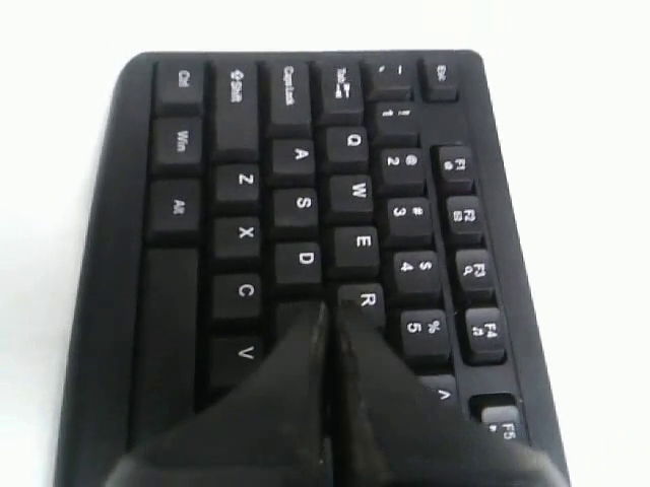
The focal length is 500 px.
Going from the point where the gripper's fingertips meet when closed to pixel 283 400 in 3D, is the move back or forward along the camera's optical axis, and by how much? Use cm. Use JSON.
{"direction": "back", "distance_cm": 4.8}

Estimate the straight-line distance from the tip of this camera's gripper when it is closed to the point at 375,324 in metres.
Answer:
0.04

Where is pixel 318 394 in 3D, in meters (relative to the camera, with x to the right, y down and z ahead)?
(-0.001, 0.026, 0.076)

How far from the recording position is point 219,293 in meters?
0.15

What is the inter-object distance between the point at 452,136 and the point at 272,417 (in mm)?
140

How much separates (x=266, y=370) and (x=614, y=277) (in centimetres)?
16.1

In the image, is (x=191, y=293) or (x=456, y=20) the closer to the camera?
(x=191, y=293)

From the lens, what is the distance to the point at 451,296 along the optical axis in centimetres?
16.1

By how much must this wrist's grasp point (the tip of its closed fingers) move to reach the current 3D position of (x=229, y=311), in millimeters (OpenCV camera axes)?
(-30, -7, 31)

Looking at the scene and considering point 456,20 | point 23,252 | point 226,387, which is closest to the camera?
point 226,387

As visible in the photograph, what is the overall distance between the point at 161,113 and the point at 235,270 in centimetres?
6.3

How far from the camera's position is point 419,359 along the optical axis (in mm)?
151

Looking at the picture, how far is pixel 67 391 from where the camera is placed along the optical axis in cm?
14.7

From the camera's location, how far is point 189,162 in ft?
0.55

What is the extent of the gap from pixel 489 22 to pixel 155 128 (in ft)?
0.50

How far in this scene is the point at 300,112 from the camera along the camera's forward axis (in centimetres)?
17.7

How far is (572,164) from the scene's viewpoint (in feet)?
0.68

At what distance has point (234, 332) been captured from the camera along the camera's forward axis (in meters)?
0.15

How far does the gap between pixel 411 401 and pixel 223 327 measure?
0.09m

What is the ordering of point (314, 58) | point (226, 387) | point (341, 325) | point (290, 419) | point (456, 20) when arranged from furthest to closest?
point (456, 20) → point (314, 58) → point (226, 387) → point (341, 325) → point (290, 419)

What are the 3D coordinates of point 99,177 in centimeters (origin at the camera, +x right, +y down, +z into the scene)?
(-7.6, -1.6, 17.1)

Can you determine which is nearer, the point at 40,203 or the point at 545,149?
the point at 40,203

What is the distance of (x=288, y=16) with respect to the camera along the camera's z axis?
21.6 cm

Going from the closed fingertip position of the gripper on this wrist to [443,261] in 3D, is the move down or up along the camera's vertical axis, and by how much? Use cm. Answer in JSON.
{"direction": "up", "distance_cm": 2.1}

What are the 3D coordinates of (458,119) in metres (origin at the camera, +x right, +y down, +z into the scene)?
(0.050, -0.038, 0.185)

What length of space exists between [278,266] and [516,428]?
8.4 cm

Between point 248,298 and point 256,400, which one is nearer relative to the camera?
point 256,400
